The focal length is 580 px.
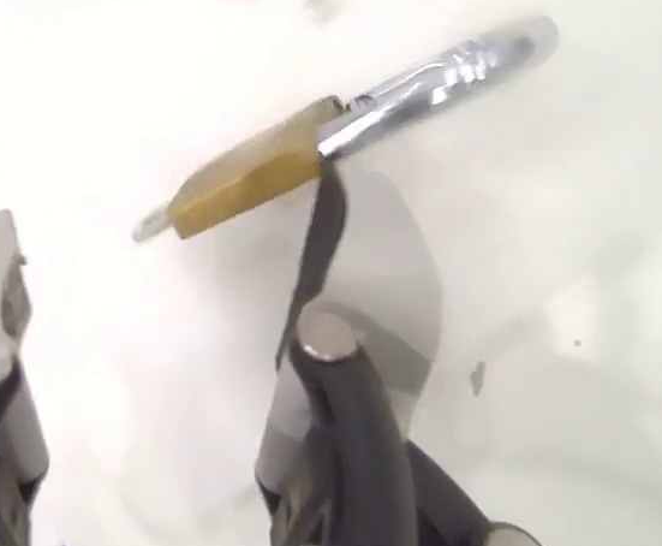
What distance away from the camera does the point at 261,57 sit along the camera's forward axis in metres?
0.160

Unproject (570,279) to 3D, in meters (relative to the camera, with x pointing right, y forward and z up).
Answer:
(0.049, 0.140, -0.001)

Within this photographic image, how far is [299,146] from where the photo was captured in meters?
0.136

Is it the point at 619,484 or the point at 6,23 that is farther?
the point at 6,23

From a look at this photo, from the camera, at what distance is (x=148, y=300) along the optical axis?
0.182m

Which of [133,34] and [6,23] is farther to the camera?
[6,23]

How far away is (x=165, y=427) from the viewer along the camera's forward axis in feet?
0.605

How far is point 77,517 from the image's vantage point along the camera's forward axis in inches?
7.99

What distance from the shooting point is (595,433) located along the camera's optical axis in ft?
0.463

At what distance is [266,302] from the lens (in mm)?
166

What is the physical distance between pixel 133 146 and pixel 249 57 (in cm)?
4.9

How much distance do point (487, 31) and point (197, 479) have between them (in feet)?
0.482

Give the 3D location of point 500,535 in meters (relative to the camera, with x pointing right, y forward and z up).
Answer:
(0.020, 0.080, -0.032)

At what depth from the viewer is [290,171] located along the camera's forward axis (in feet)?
0.445

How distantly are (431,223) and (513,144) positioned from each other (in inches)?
0.97

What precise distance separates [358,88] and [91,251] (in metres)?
0.105

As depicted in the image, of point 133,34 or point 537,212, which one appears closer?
point 537,212

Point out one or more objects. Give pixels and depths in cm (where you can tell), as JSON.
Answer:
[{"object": "silver shackle", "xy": [454, 78], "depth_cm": 14.1}, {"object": "brass lock", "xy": [250, 179]}]
